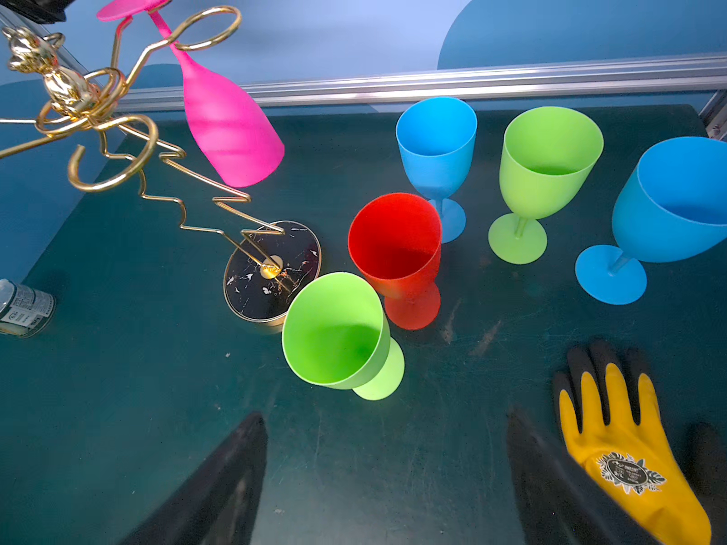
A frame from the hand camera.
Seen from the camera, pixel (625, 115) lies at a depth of 0.44 m.
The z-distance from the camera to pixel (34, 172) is 0.64 m.
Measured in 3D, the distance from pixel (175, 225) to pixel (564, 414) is 0.65 m.
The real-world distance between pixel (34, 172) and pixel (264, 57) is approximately 0.52 m.
